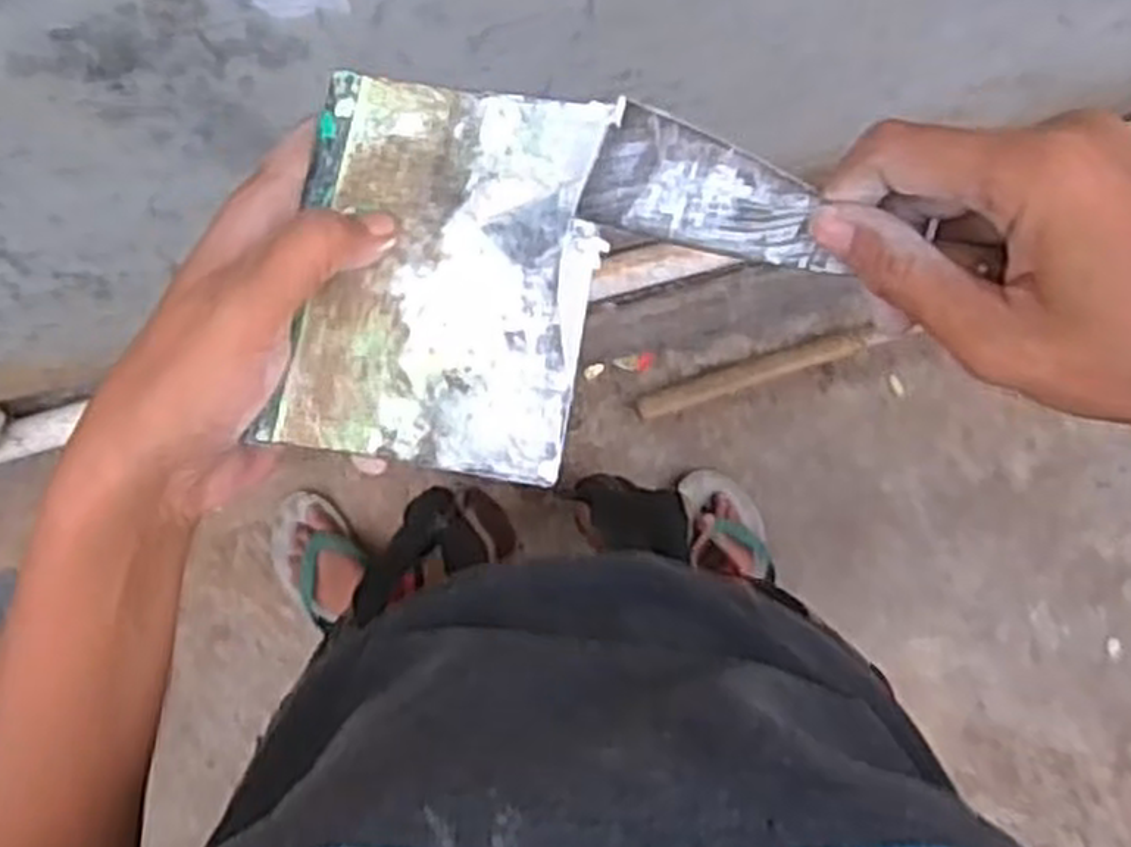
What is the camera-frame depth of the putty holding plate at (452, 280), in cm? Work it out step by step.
Edge pixels: (476, 91), (399, 461)
Physical size across the view ~ 11.0 cm
Size in the image = sqrt((476 - 399)**2 + (461 - 91)**2) = 378 px
Focal length ~ 1130 px
Distance from the camera = focal length * physical size / size in the image = 1130 * 11.0 / 378 = 32.9 cm
